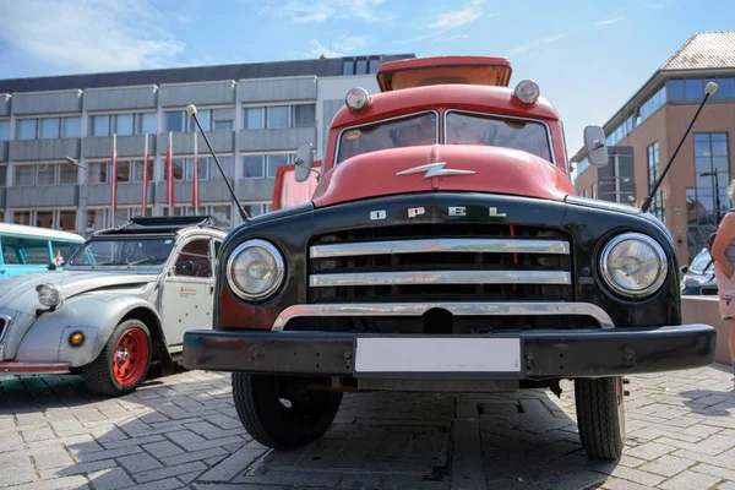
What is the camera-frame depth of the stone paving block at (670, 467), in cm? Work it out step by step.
Opposite edges: (639, 468), (695, 461)
Actual span across the line of sight ~ 30.7 cm
Apparent span = sqrt((695 - 639)**2 + (468 - 461)**2) = 56 px
Focal length ~ 550 px
Depth = focal length * actual span / apparent span = 550 * 30.7 / 56 = 301.5 cm
